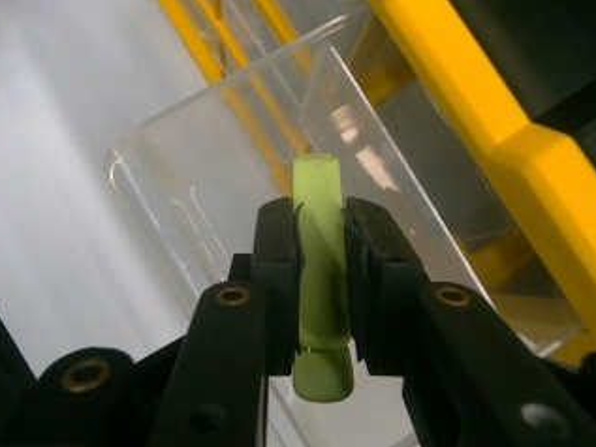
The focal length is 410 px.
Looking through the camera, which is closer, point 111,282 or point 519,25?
point 519,25

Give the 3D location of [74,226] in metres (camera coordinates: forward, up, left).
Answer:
(0.389, -0.003, 0.217)

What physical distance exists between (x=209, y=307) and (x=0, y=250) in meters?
0.407

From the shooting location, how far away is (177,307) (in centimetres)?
39.6

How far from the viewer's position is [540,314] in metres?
0.153

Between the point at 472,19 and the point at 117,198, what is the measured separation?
14.14 inches

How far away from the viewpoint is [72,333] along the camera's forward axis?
0.379 metres

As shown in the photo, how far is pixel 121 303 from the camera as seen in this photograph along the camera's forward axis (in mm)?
388

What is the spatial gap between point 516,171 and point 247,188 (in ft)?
1.050

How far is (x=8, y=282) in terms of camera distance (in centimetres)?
37.5

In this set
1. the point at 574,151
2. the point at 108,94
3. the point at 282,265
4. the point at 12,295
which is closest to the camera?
the point at 282,265

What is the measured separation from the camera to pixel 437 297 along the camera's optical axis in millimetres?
73

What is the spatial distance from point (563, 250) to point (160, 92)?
1.293 feet

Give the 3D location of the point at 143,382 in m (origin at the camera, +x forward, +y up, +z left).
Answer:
(0.064, -0.025, 0.024)

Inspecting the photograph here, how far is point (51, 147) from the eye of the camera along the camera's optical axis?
0.395 meters

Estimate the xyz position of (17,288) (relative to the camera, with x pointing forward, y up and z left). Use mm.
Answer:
(375, -61, 264)

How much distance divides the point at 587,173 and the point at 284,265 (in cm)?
9.8

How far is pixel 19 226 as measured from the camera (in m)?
0.382

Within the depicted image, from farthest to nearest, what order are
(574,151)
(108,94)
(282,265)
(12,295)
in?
(108,94)
(12,295)
(574,151)
(282,265)

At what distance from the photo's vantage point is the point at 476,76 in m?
0.125

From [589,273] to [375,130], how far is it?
0.076 metres

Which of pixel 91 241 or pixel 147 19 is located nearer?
pixel 91 241

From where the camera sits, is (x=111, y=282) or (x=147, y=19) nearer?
(x=111, y=282)
